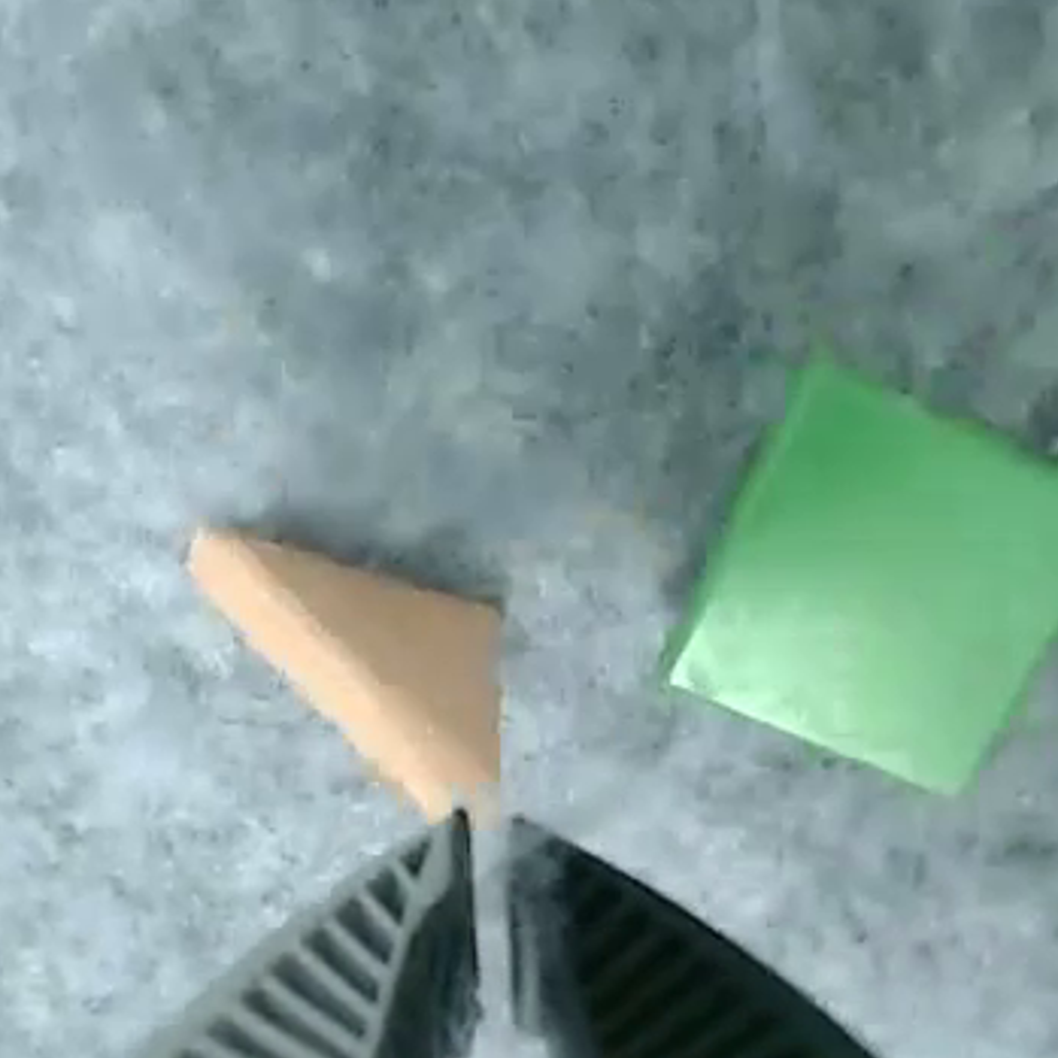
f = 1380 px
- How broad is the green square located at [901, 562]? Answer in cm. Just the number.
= 3.6
